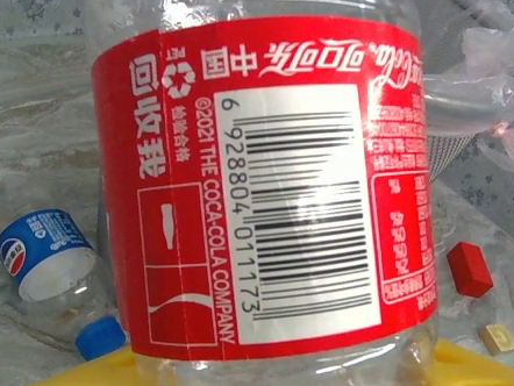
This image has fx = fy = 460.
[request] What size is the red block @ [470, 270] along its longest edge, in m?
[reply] Somewhere around 0.065 metres.
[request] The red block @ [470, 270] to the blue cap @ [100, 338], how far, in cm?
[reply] About 41.0 centimetres, straight-line.
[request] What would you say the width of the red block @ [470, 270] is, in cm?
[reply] About 3.9 centimetres.
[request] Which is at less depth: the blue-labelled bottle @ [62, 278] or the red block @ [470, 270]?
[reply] The closer one is the blue-labelled bottle.
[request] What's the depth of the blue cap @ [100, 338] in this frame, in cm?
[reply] The blue cap @ [100, 338] sits about 30.6 centimetres away.
